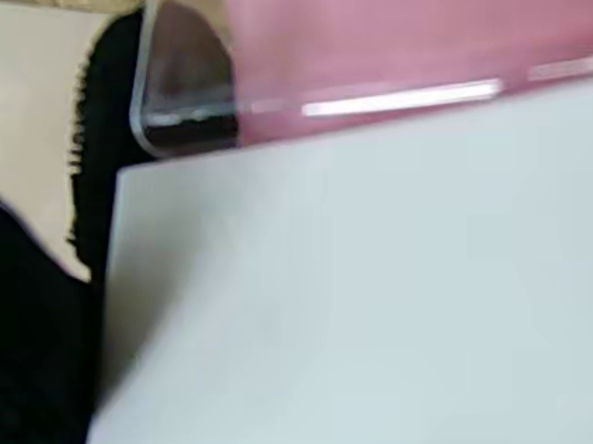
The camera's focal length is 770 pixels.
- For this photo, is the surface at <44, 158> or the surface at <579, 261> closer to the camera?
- the surface at <579, 261>
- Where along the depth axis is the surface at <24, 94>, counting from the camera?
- 52.1 cm
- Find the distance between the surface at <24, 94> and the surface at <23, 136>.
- 2.7 cm
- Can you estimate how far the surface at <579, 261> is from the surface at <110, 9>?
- 43.6 cm
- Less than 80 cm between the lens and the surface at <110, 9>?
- yes
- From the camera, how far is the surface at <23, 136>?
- 52.4 cm
